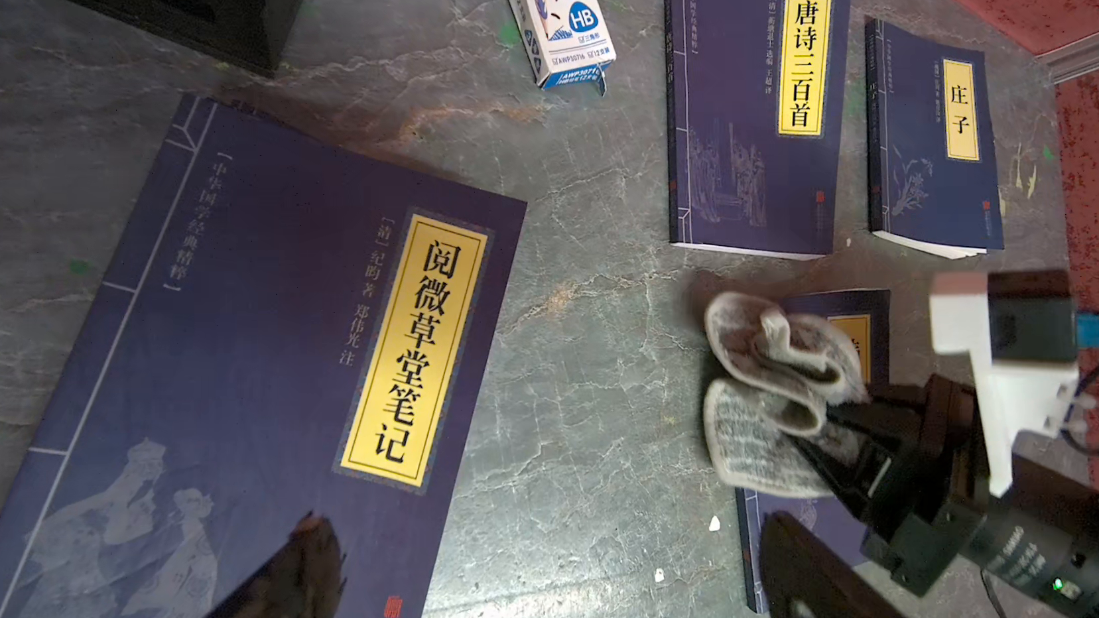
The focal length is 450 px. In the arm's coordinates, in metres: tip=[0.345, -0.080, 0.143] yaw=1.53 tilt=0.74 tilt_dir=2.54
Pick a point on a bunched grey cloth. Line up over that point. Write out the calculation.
Bunched grey cloth: at (765, 384)
Going straight down, the gripper lands at: (455, 456)
Offset right in the picture ~ 0.189 m
Offset up in the picture ~ 0.018 m
Picture right, in the arm's axes = (cos(yaw), sin(yaw)) = (cos(1.53), sin(1.53)) = (0.041, 0.999)
Picture up, in the arm's axes = (-sin(yaw), cos(yaw)) = (-0.999, 0.041)
Move = offset right * picture right + offset up * picture up = 0.189 * (0.041, 0.999) + 0.018 * (-0.999, 0.041) = (-0.010, 0.190) m
Goal = tip + move = (0.345, -0.080) + (-0.010, 0.190) = (0.335, 0.110) m
Length of the move = sqrt((-0.010)**2 + 0.190**2) = 0.190 m
Lined up already (within 0.02 m)? 0.190 >= 0.02, so no
